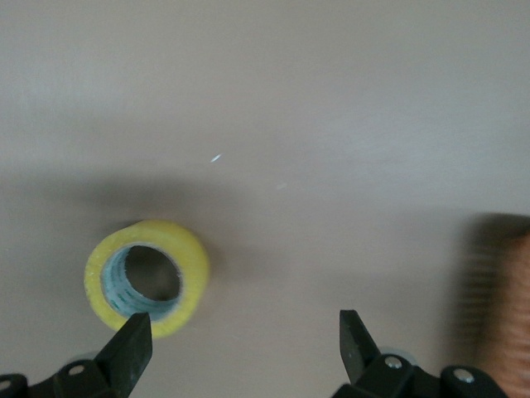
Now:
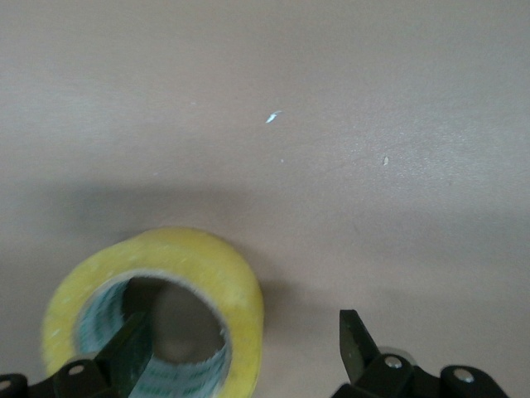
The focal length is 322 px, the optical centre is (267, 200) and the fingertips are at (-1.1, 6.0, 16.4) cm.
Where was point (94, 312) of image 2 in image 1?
[111, 264]
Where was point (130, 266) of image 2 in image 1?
[133, 240]
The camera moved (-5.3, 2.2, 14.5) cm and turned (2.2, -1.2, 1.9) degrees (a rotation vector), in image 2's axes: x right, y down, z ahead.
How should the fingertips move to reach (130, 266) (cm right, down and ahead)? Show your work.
Match in image 1: (133, 240)
Lens distortion: small, but there's too little parallax to triangulate reliably
Depth by eye: about 15.4 cm
Right of the camera = (x - centre x) * depth / focal length = (130 - 267) * 15.4 / 322 = -6.6 cm
Down from the camera = (y - centre y) * depth / focal length = (266 - 200) * 15.4 / 322 = 3.2 cm
Offset = (right, down, depth) - fingertips = (-6.6, 3.2, 15.4) - (-1.1, 6.0, 16.4) = (-5.5, -2.8, -1.0) cm
Between the fingers? no
